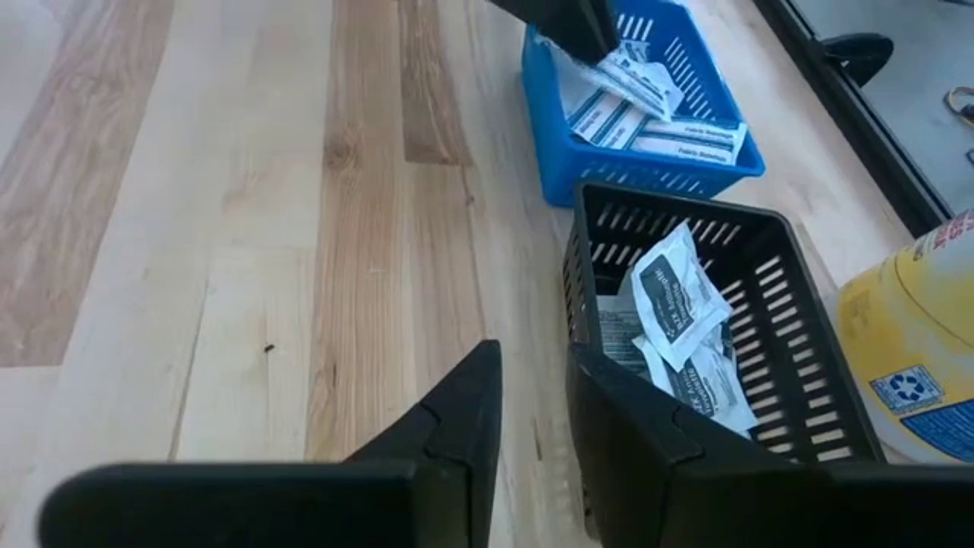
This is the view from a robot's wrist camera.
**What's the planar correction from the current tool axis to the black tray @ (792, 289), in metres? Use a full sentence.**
In gripper coordinates, pointing the fingers straight at the black tray @ (792, 289) calls for a shift of 0.126 metres to the right and 0.027 metres down.

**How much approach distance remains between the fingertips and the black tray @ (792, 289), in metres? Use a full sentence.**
Only counting the approach direction, the black tray @ (792, 289) is forward of the fingertip plane by 0.112 metres.

